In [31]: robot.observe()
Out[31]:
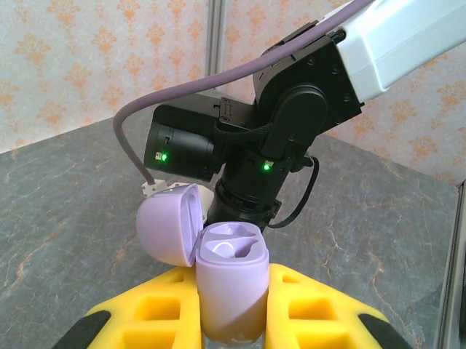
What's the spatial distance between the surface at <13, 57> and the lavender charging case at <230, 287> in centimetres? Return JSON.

{"result_cm": 62.0}

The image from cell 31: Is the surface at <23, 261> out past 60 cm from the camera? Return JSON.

{"result": false}

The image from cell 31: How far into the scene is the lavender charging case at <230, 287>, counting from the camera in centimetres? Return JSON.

{"result_cm": 6.9}

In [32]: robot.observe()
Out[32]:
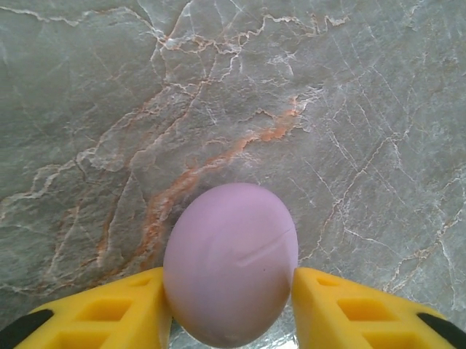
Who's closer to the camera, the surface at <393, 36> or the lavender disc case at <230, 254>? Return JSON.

{"result": "lavender disc case at <230, 254>"}

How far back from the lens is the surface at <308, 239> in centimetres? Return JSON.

{"result_cm": 12.2}

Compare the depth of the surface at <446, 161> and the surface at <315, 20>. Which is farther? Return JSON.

{"result": "surface at <446, 161>"}

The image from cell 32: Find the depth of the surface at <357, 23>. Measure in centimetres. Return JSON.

{"result_cm": 14.3}

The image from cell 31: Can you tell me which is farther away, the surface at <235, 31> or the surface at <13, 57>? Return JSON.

{"result": "surface at <235, 31>"}

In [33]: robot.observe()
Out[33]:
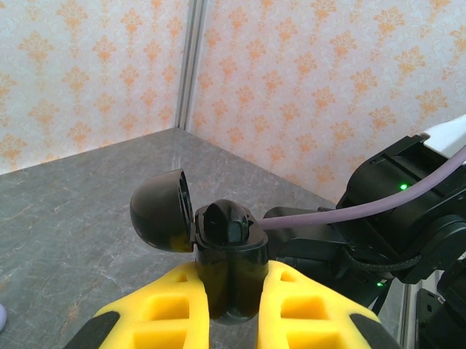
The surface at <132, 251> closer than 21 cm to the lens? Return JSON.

{"result": false}

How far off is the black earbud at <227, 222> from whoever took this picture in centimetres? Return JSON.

{"result_cm": 7.4}

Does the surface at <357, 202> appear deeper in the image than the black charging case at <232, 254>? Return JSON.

{"result": true}

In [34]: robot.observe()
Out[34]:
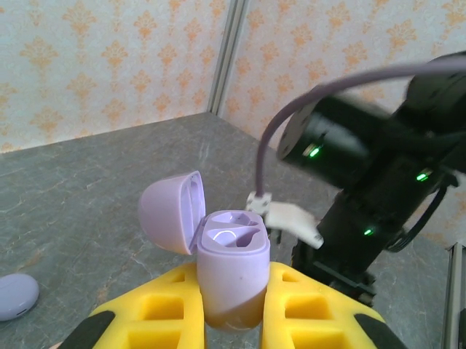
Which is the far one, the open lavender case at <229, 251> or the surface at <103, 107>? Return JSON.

{"result": "surface at <103, 107>"}

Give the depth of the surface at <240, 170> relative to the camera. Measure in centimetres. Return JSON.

{"result_cm": 64.5}

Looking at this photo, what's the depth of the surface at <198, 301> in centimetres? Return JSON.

{"result_cm": 6.6}

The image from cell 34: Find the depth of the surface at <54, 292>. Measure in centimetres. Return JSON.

{"result_cm": 32.6}

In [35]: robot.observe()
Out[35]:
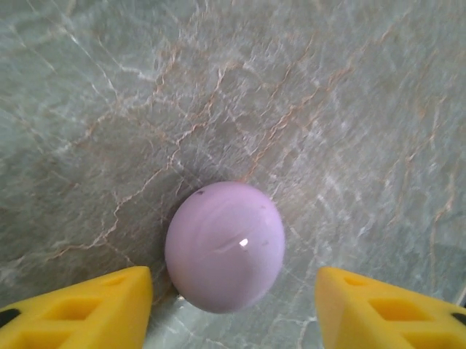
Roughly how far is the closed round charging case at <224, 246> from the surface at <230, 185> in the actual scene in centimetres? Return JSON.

{"result_cm": 2.2}

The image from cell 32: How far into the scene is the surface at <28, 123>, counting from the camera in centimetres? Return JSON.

{"result_cm": 8.3}

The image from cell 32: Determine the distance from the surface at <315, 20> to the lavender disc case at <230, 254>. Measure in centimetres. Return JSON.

{"result_cm": 11.5}

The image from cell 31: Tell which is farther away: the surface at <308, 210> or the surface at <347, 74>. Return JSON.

{"result": "surface at <308, 210>"}

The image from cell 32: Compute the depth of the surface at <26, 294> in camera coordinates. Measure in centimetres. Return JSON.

{"result_cm": 8.1}

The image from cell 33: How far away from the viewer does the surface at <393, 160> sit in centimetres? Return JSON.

{"result_cm": 21.9}

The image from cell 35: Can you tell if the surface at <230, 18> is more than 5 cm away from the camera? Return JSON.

{"result": true}

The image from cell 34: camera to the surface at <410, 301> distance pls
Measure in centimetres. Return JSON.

{"result_cm": 45.2}

